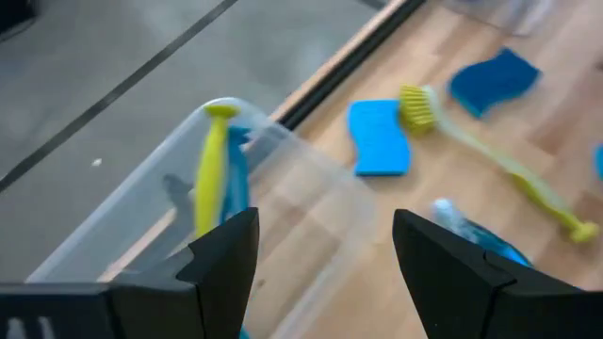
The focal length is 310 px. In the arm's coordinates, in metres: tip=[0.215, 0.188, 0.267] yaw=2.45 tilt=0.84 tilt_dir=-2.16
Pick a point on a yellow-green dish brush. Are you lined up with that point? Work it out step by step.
Yellow-green dish brush: at (212, 161)
Going straight down, the gripper lands at: (341, 300)
Error right in the picture ≈ -0.097 m
Error up in the picture ≈ 0.090 m
Picture right, in the arm's axes = (cos(yaw), sin(yaw)) = (cos(2.45), sin(2.45)) = (-0.770, 0.638)
Picture up, in the arm's axes = (-sin(yaw), cos(yaw)) = (-0.638, -0.770)
Move = error right × picture right + error up × picture up = -0.097 × (-0.770, 0.638) + 0.090 × (-0.638, -0.770) = (0.017, -0.131) m
Goal = tip + move = (0.215, 0.188) + (0.017, -0.131) = (0.232, 0.057) m
Length of the move = √(0.017² + (-0.131)²) = 0.132 m
Lined up (within 0.02 m)? 0.132 ≥ 0.02, so no
